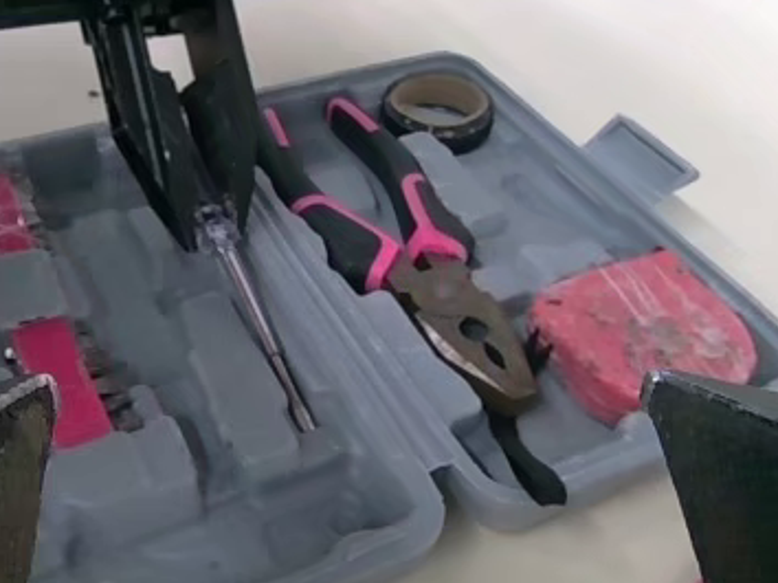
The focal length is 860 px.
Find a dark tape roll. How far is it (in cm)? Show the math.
Location: (445, 130)
Endpoints: (384, 90), (490, 120)
Size in pixels = sqrt((490 - 384)**2 + (120 - 90)**2) = 110 px
Physical size ~ 4.3 cm
Distance = focal length * physical size / size in pixels = 860 * 4.3 / 110 = 33.6 cm
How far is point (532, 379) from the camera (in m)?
0.240
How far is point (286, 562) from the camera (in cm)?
20.9
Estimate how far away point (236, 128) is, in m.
0.254
